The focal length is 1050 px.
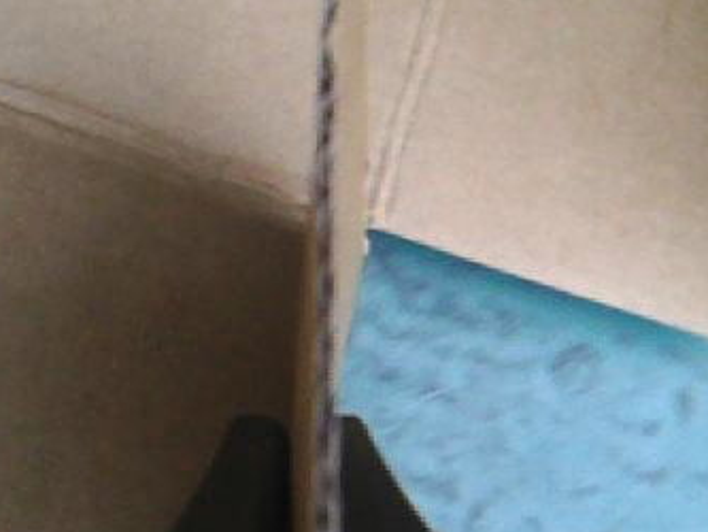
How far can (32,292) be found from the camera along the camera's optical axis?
164mm

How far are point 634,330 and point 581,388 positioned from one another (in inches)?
0.59

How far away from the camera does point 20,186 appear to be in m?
0.163

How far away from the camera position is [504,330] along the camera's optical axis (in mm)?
193

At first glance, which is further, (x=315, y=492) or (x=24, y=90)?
(x=24, y=90)

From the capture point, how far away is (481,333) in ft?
0.630

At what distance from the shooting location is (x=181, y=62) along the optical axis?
170 mm

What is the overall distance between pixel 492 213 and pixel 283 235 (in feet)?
0.125

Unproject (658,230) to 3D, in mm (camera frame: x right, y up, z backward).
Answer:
(56, 7, -198)

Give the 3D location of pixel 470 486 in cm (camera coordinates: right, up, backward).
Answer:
(2.1, -3.9, -19.3)

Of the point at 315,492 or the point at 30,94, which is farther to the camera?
the point at 30,94

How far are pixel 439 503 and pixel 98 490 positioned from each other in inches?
2.38

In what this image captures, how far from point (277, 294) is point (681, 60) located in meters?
0.088

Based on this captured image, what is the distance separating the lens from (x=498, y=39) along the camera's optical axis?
7.40 inches

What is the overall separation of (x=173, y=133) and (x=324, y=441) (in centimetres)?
7.7

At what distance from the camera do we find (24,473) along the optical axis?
164 millimetres

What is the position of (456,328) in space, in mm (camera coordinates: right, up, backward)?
(18, -11, -190)

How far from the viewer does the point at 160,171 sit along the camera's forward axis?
0.170m

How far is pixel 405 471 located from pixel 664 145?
0.076 m

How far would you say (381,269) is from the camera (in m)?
0.185

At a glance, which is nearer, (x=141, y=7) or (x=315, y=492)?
(x=315, y=492)
